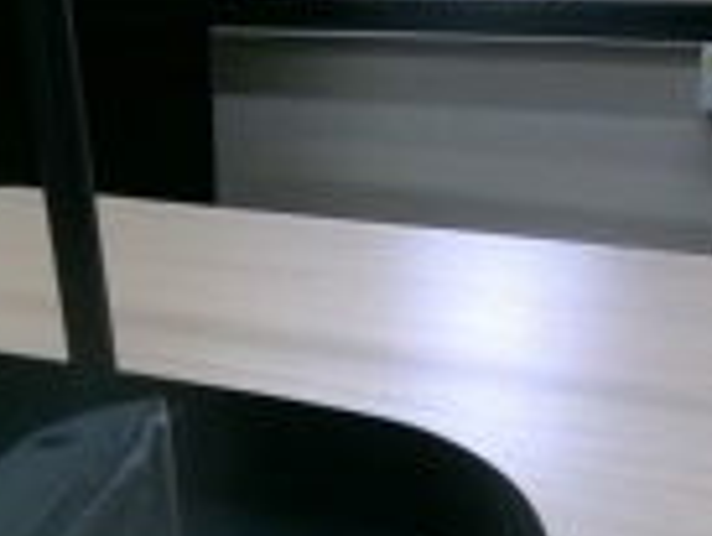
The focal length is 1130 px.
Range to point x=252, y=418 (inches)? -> 11.2
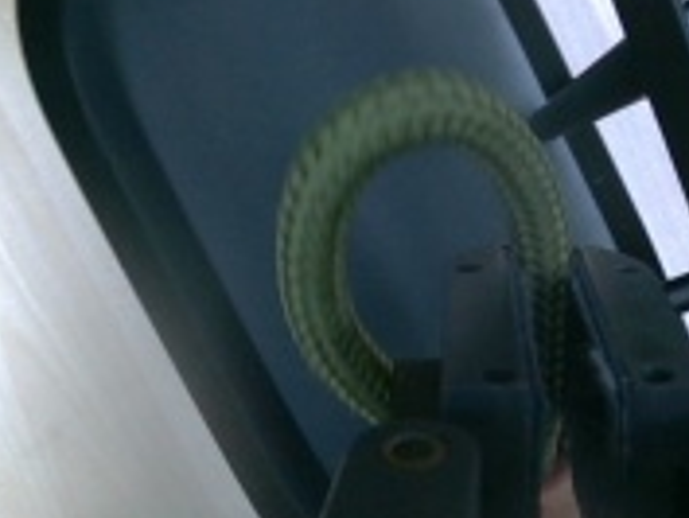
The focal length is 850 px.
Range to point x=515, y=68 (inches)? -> 11.2
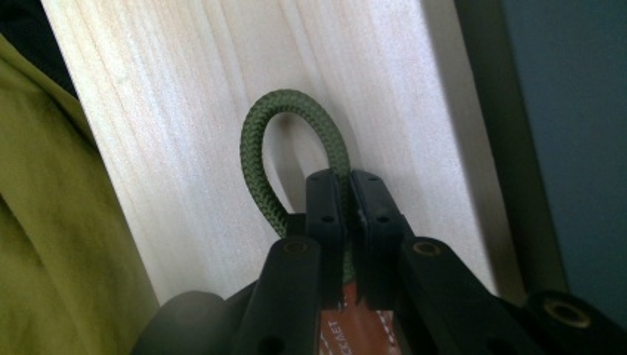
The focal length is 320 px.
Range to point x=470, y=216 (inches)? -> 4.2
